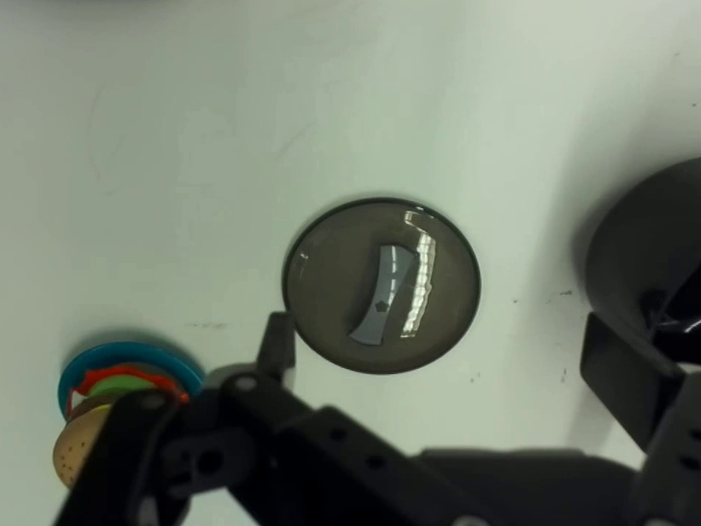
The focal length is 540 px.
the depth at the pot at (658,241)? 23.2 cm.
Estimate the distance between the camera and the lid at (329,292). 31.4 cm.
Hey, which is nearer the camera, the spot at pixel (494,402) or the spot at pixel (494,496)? The spot at pixel (494,496).
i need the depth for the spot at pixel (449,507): 7.4 cm.
